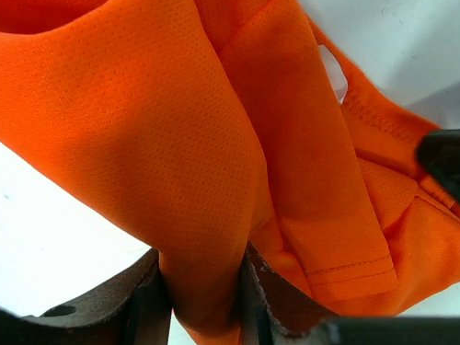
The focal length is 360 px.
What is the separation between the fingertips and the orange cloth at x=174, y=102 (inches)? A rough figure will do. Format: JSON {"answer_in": 3}
